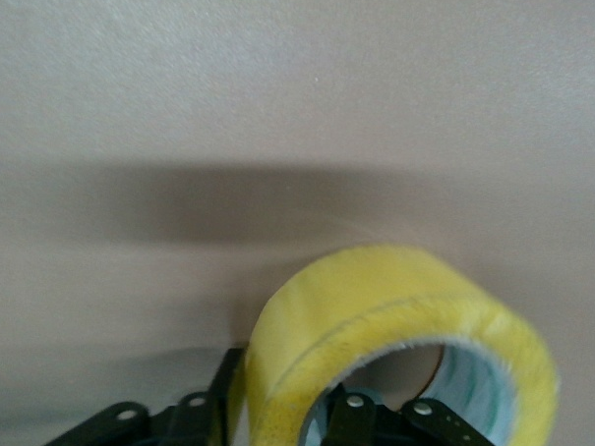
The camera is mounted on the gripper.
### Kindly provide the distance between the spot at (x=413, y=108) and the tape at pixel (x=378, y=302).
About 7.2 cm.

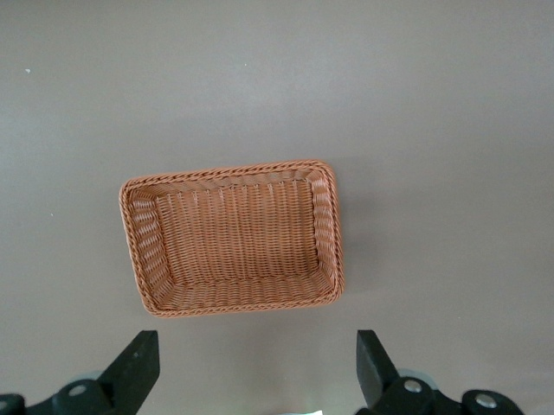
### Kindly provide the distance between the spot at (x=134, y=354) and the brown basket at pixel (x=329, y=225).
About 43.9 cm.

